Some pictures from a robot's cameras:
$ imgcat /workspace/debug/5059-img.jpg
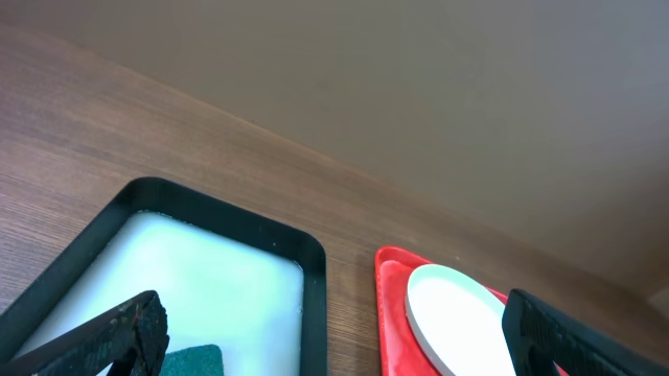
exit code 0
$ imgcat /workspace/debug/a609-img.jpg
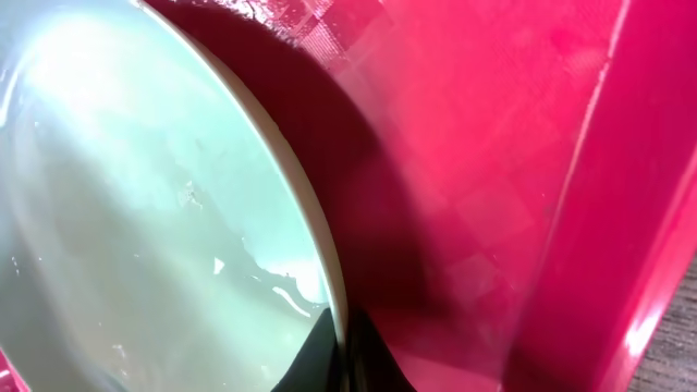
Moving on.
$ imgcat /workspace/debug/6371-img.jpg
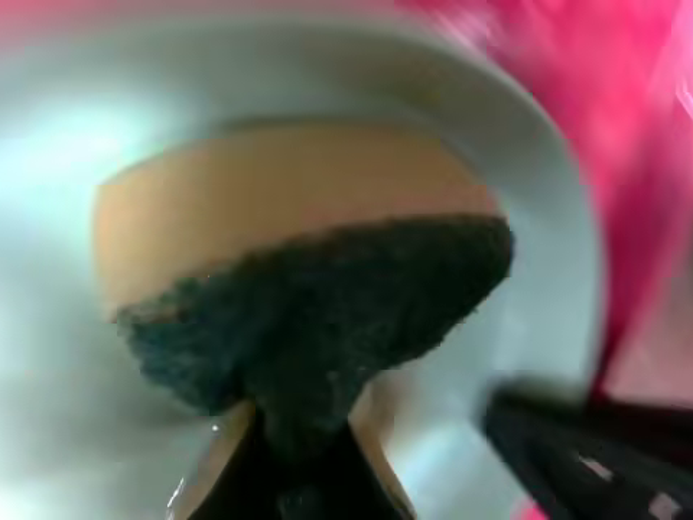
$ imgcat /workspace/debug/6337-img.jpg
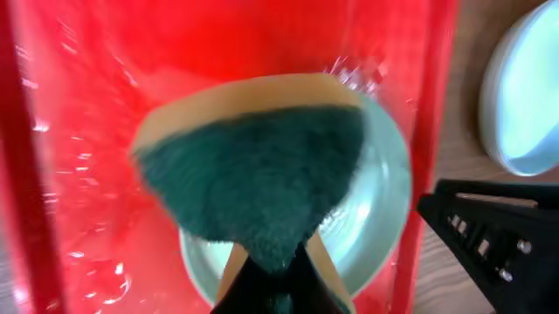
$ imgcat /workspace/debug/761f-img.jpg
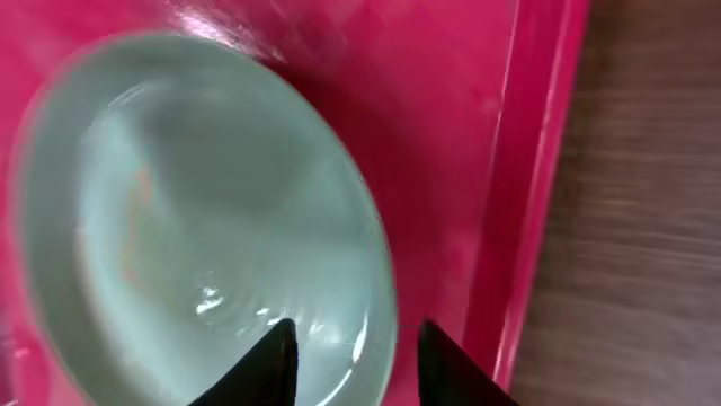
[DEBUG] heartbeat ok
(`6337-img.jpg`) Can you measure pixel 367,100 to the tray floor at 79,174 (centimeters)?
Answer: 19.7 centimeters
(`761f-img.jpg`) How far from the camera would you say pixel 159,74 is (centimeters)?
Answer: Around 12.7 centimeters.
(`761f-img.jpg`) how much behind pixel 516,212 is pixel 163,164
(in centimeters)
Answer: 2.7 centimeters.
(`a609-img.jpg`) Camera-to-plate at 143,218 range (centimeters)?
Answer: About 11.7 centimeters from the camera.
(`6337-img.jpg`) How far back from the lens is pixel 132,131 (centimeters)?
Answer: Roughly 16.2 centimeters from the viewpoint.
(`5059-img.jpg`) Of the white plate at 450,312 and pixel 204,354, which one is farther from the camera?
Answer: I think the white plate at 450,312.
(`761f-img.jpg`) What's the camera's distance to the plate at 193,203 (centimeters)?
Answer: Somewhere near 13.9 centimeters.
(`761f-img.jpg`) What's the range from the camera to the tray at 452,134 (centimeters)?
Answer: About 11.7 centimeters from the camera.
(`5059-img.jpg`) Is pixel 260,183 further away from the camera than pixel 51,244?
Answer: Yes
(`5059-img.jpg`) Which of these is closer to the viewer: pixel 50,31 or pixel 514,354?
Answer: The nearer one is pixel 514,354.
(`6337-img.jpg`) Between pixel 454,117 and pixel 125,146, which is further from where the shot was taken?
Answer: The farther one is pixel 454,117.
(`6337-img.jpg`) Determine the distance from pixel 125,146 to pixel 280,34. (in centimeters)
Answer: Best guess: 11.8 centimeters.
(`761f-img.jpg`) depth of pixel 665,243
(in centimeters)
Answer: It's about 10.3 centimeters away.
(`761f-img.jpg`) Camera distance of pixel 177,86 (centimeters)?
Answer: Roughly 12.8 centimeters.
